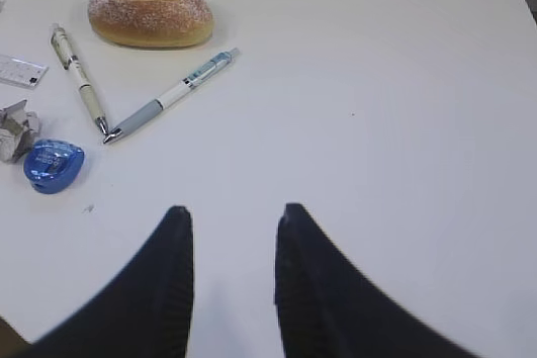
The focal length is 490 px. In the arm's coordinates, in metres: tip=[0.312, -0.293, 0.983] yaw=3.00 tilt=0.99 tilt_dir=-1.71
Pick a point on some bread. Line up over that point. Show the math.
Bread: pixel (150, 6)
Spot straight below the gripper: (227, 346)
Error right in the picture ≈ -0.064 m
Error up in the picture ≈ 0.261 m
Picture right, in the arm's axes = (cos(yaw), sin(yaw)) = (cos(3.00), sin(3.00)) = (-0.990, 0.141)
Picture up, in the arm's axes = (-sin(yaw), cos(yaw)) = (-0.141, -0.990)
Move = error right * picture right + error up * picture up = -0.064 * (-0.990, 0.141) + 0.261 * (-0.141, -0.990) = (0.027, -0.267) m
Target = tip + move = (0.312, -0.293) + (0.027, -0.267) = (0.339, -0.560) m
Distance to move = sqrt(0.027^2 + (-0.267)^2) = 0.268 m
Lined up before the move (within 0.02 m)? 0.268 >= 0.02, so no
